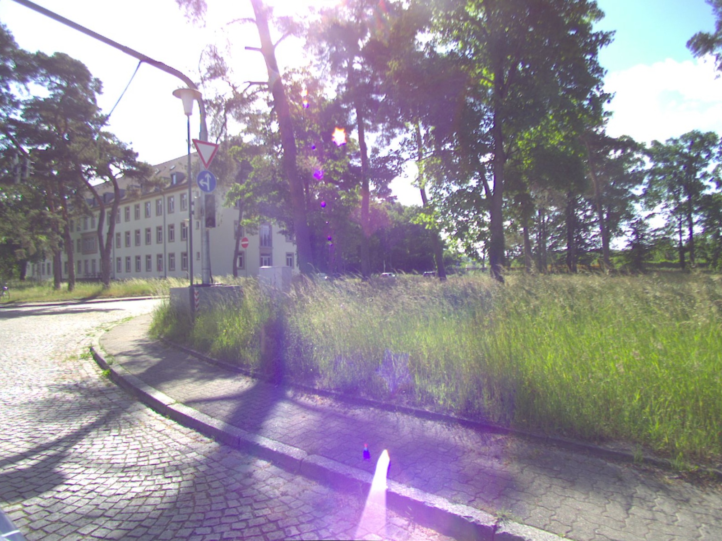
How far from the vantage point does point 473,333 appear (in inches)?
200

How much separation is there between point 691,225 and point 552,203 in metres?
51.6

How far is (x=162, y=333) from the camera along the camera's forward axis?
32.6ft

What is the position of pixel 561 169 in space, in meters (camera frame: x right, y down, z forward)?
(7.76, -3.82, 18.06)

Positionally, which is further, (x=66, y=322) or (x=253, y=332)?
(x=66, y=322)

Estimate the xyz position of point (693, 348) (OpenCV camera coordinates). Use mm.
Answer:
(2705, 616, 3866)

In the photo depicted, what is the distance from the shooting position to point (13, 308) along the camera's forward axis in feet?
68.3

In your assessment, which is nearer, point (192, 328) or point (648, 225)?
point (192, 328)

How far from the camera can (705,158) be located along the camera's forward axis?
82489mm

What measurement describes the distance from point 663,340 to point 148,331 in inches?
415

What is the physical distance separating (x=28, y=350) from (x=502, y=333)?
30.8ft

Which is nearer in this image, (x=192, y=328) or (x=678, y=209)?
(x=192, y=328)

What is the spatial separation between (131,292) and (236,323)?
26303 mm

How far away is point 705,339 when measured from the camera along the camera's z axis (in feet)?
13.0

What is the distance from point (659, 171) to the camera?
267 feet

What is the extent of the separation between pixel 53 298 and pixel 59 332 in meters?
18.3

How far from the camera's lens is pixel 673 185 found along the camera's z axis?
81214 millimetres

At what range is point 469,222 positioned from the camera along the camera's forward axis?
71.0 ft

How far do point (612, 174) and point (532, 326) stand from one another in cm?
4572

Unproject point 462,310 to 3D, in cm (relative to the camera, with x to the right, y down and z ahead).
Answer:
(128, 50, 583)

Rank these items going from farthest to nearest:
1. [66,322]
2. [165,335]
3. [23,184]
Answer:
[23,184] > [66,322] > [165,335]

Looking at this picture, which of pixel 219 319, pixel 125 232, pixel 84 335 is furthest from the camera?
pixel 125 232

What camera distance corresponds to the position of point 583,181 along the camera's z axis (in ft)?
59.2
